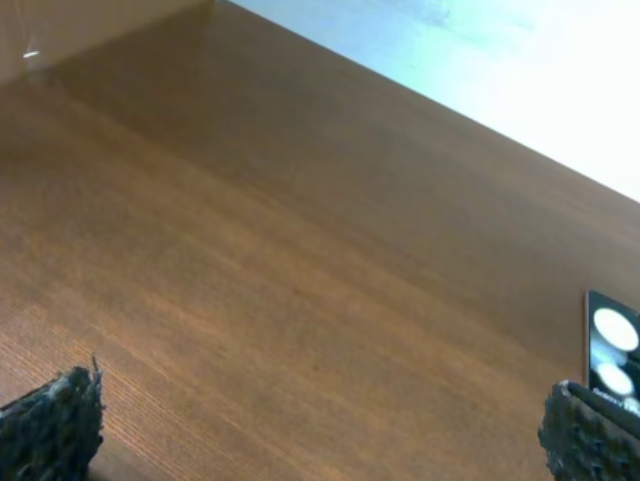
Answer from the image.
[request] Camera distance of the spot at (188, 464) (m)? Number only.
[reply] 0.351
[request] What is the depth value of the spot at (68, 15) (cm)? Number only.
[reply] 60.6
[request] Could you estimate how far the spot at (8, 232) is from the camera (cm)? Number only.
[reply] 43.9
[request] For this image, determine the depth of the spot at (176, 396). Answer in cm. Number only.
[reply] 38.1
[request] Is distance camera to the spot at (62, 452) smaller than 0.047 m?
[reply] no
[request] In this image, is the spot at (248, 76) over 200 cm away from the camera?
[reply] no
